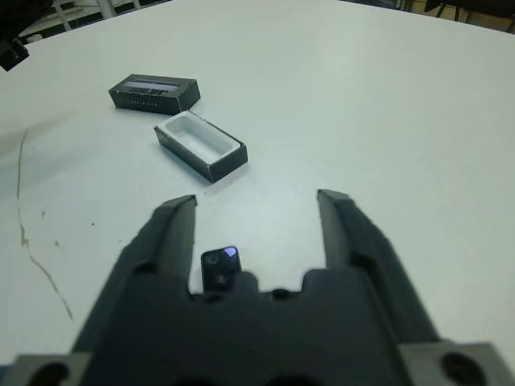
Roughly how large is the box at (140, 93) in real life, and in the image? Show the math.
Actual span ≈ 12.6 cm
Opposite edges: (109, 91), (199, 98)
Apparent span = √((199 − 109)² + (98 − 91)²) = 90 px
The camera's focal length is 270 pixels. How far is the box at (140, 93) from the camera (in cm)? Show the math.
Depth = focal length × actual span / apparent span = 270 × 12.6 / 90 = 37.8 cm
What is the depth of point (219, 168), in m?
0.267
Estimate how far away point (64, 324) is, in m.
0.190
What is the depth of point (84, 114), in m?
0.391
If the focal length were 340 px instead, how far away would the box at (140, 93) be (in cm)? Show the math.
Depth = focal length × actual span / apparent span = 340 × 12.6 / 90 = 47.6 cm
